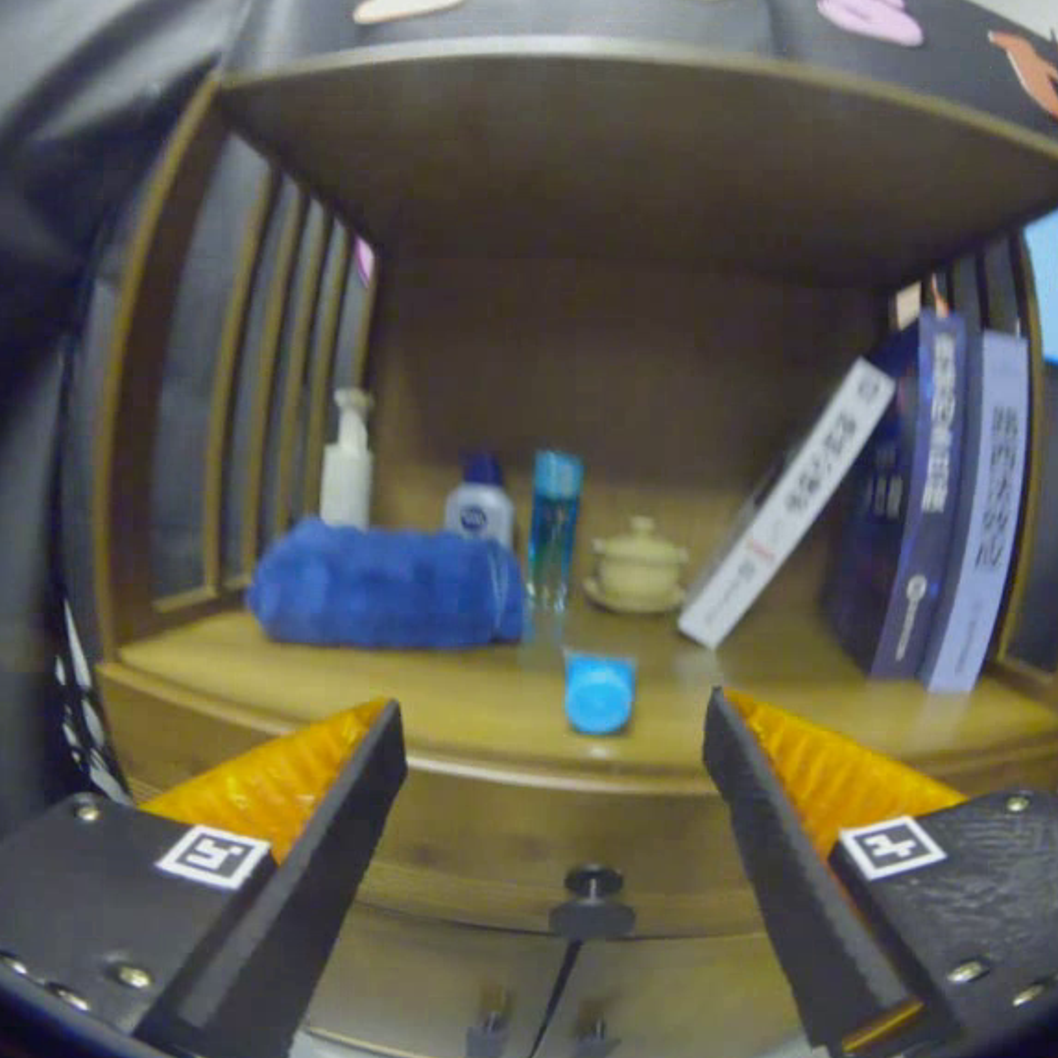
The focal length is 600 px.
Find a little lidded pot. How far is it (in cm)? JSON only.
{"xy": [637, 564], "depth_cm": 45.8}
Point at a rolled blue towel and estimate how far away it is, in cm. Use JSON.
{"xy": [386, 586], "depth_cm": 33.9}
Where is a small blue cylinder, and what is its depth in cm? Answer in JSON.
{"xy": [599, 693], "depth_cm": 25.3}
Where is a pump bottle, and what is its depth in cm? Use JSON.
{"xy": [348, 462], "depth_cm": 48.5}
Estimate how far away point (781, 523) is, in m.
0.390
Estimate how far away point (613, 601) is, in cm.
46.2
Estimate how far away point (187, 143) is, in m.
0.244
